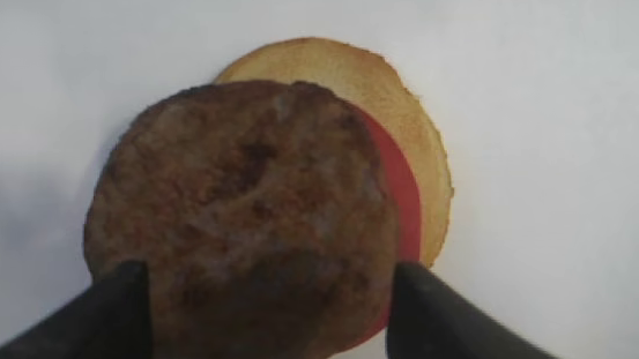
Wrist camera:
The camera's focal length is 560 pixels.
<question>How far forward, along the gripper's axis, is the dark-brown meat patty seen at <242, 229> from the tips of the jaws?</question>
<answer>approx. 37 mm</answer>
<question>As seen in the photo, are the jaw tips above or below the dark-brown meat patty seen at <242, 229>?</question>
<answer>below</answer>
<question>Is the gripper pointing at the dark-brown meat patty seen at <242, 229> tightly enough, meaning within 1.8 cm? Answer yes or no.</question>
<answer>yes</answer>
